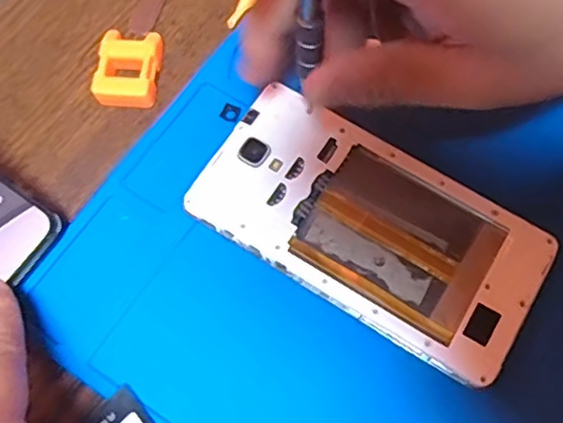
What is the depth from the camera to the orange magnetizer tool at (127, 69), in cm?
27.5
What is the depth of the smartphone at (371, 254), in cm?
25.3
